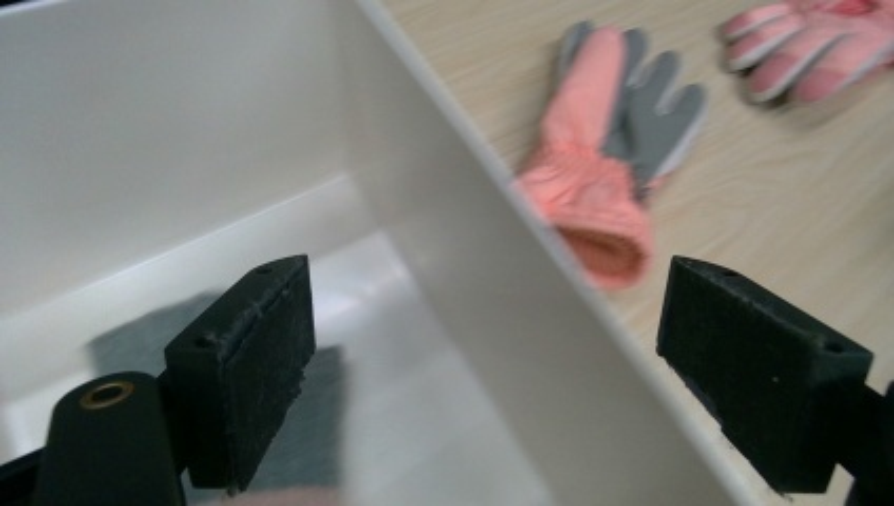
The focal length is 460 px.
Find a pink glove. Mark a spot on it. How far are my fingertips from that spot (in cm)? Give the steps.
Where the fingertips would meet: at (486, 283), depth ≈ 11.4 cm
Pink glove: at (576, 184), depth ≈ 26.3 cm
Forward = object depth − fingertip depth = 26.3 − 11.4 = 14.9 cm
Right of the fingertips ≈ 6.5 cm
Down from the fingertips ≈ -4.7 cm
Straight-line distance = √(forward² + right² + down²) = √(14.9² + 6.5² + (-4.7)²) = 16.9 cm
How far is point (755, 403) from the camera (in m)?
0.072
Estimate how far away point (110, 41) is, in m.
0.163
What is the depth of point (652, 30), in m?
0.404
